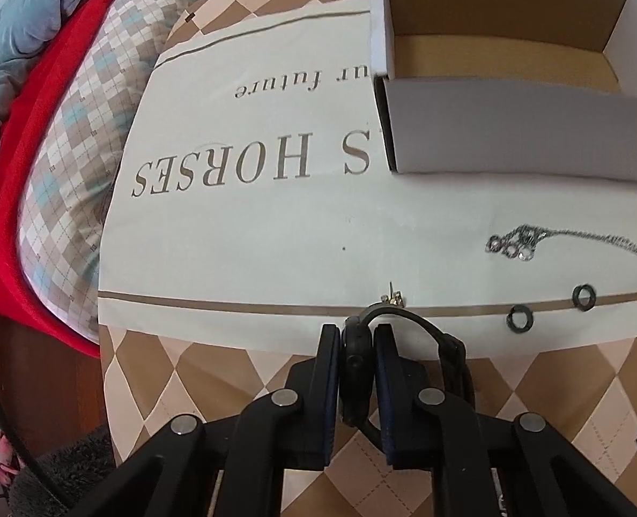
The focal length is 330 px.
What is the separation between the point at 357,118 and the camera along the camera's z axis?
0.18 meters

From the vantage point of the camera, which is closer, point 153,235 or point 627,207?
point 627,207

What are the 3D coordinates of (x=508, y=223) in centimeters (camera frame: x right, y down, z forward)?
(9.2, -1.7, 14.1)

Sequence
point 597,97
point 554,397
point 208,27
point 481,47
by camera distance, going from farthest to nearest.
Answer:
point 208,27 → point 481,47 → point 554,397 → point 597,97

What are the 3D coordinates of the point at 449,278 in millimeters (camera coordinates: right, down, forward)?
(60, 10, 144)

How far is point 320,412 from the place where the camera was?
3.05 inches

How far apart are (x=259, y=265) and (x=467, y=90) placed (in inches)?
5.07

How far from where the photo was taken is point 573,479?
0.04 metres

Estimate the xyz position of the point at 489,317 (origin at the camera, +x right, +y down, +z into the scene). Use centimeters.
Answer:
(7.8, 2.8, 13.5)

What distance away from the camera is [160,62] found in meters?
0.26

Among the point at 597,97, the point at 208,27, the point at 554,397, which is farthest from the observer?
the point at 208,27

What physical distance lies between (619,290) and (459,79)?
0.14 metres

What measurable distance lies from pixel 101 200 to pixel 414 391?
0.34m

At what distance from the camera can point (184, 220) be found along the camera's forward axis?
0.640ft

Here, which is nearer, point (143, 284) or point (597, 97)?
point (597, 97)

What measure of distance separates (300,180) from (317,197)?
0.01 m

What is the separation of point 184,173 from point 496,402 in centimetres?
22.7

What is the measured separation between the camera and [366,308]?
5.81 inches

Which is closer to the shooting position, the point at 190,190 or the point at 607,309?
the point at 607,309

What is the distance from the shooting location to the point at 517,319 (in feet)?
0.43

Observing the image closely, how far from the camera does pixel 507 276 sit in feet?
0.45

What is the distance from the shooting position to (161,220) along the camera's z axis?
0.20 meters

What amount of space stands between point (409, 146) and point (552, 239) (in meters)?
0.09
